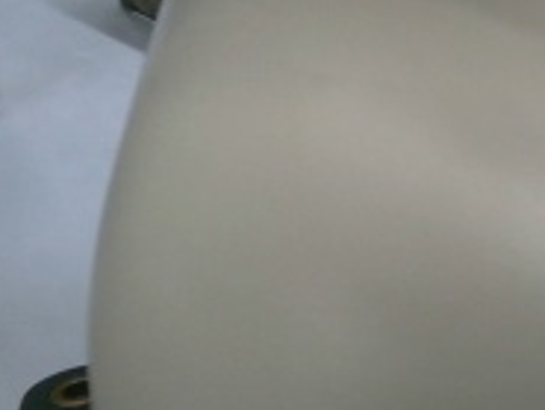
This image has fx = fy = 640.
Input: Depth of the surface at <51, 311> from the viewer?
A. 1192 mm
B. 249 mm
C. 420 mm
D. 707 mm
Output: B. 249 mm
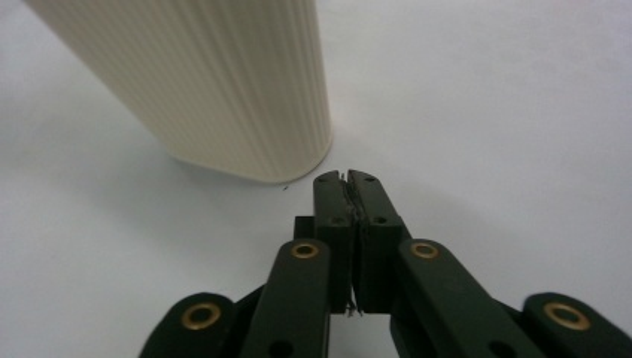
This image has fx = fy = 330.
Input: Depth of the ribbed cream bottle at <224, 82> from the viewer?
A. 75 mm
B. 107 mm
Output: B. 107 mm
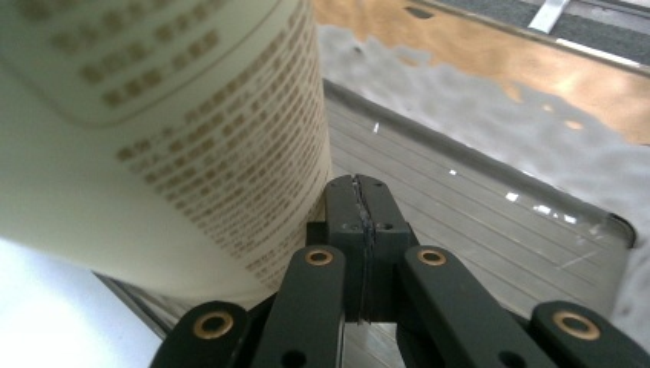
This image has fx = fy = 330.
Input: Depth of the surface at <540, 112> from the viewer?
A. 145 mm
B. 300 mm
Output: A. 145 mm
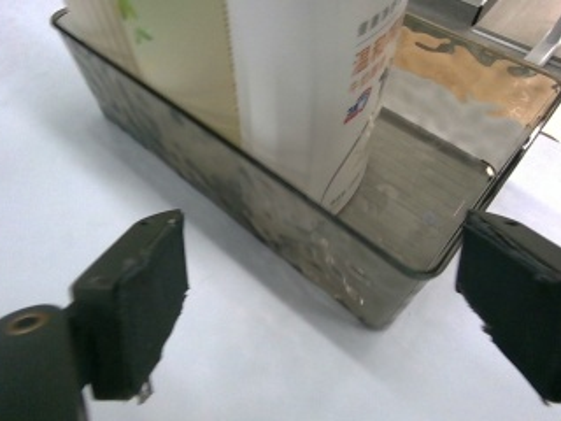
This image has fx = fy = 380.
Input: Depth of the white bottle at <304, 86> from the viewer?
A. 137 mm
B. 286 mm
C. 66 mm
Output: A. 137 mm
